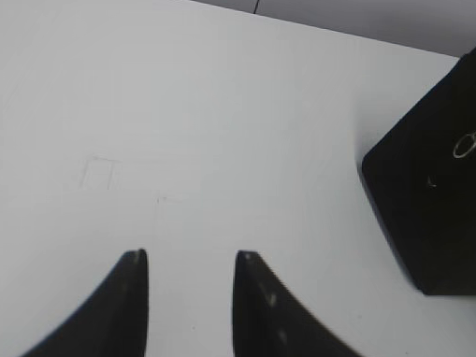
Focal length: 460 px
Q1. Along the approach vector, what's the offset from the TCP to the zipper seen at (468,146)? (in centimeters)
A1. Around 21.8 centimeters

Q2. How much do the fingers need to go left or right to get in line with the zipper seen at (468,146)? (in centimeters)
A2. Right by 20.1 centimeters

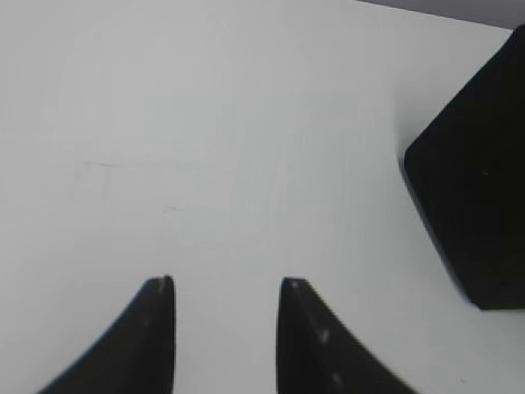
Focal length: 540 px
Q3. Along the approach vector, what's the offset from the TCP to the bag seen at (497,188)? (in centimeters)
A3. Around 23.4 centimeters

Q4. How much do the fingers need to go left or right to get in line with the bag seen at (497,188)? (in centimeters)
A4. Right by 18.0 centimeters

